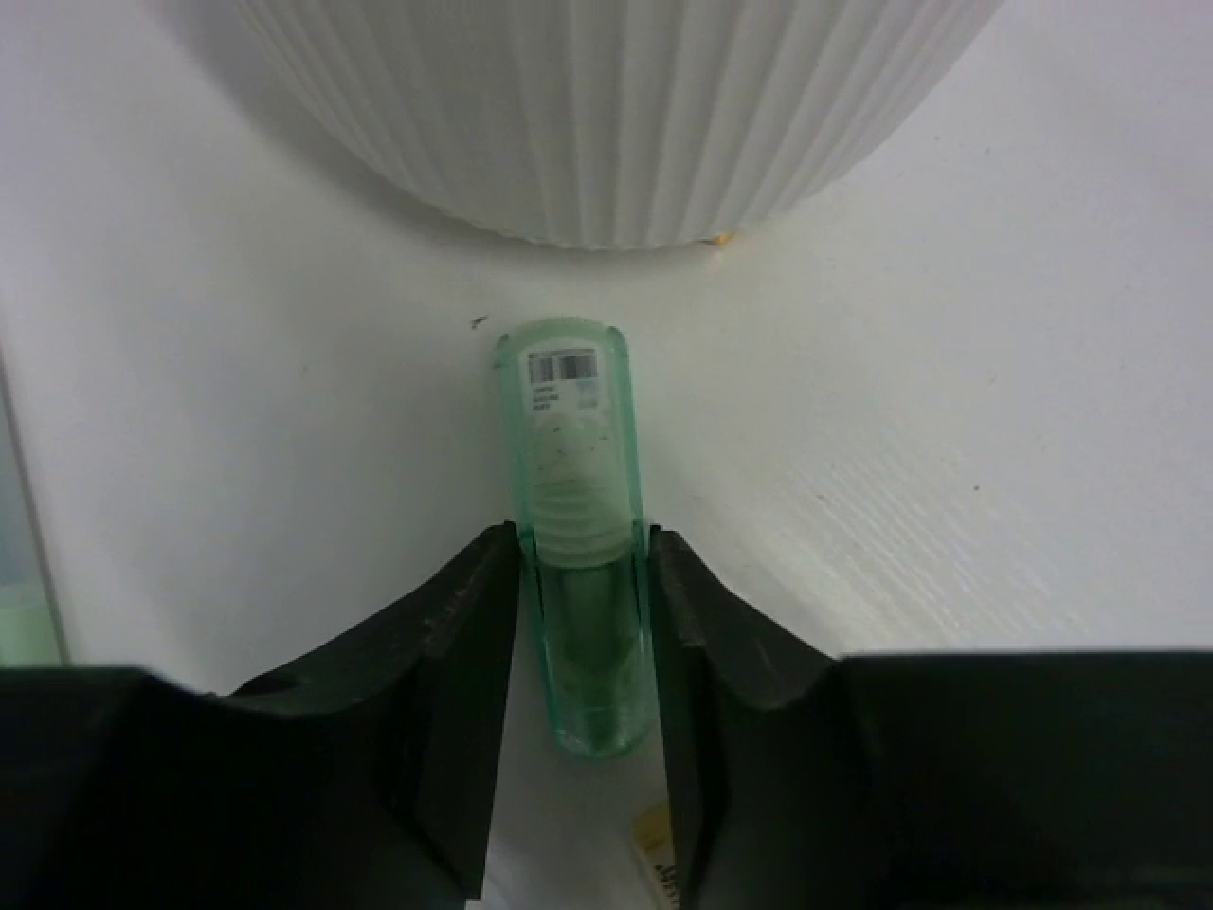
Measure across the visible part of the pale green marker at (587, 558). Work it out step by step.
Actual size ≈ 8.5 cm
Edge pixels: (556, 320), (614, 754)
Apparent size = √((614 - 556)² + (754 - 320)²) = 438 px
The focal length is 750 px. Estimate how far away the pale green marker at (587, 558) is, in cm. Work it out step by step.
Distance = focal length × actual size / apparent size = 750 × 8.5 / 438 = 14.6 cm
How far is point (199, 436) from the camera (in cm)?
15.4
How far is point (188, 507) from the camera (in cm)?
15.2
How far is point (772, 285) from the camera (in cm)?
16.5
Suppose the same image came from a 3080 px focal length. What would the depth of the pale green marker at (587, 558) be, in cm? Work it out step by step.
Distance = focal length × actual size / apparent size = 3080 × 8.5 / 438 = 59.8 cm
